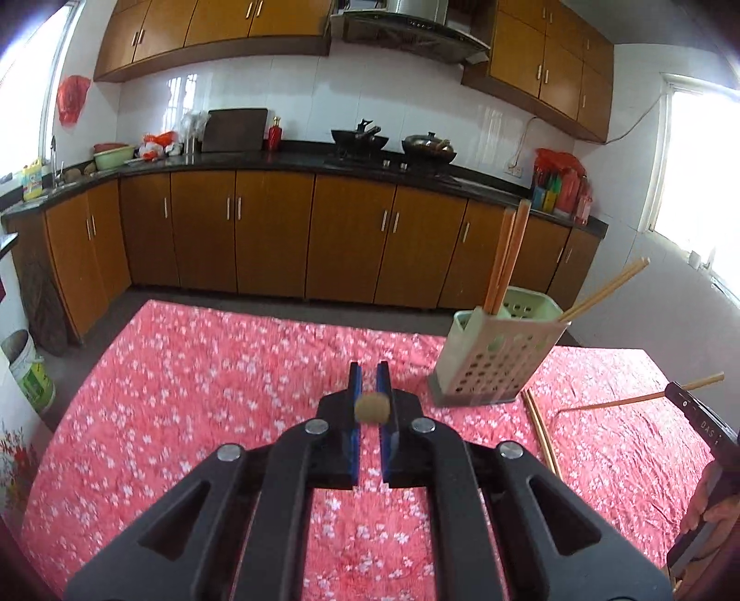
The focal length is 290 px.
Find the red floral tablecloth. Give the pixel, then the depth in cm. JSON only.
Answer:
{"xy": [208, 393], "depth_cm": 27.8}

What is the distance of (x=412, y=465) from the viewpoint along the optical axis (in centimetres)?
6.4

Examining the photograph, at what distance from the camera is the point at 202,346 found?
1.103 feet

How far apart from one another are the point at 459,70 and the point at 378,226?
1313 millimetres

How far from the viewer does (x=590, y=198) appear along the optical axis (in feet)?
4.678

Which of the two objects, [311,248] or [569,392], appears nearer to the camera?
[569,392]

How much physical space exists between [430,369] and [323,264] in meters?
1.137

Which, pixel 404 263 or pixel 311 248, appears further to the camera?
pixel 404 263

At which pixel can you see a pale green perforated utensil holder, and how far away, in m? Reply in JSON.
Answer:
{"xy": [495, 356], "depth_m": 0.287}

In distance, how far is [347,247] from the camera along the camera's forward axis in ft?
4.598

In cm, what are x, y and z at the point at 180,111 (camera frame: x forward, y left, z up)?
(129.8, 129.9, 131.5)

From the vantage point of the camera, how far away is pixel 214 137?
1.393 m

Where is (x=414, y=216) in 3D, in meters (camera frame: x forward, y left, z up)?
(1.347, -0.222, 0.420)

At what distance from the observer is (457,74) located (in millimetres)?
1387

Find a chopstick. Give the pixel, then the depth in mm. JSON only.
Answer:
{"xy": [371, 408], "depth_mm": 82}

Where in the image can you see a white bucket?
(28, 370)

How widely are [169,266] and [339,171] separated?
1079 millimetres

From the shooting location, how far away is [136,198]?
107.5 cm

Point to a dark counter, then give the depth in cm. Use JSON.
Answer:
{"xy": [287, 160], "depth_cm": 123.8}

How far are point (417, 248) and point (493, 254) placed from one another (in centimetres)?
46.4

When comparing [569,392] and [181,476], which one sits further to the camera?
[569,392]

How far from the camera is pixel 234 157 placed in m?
1.219
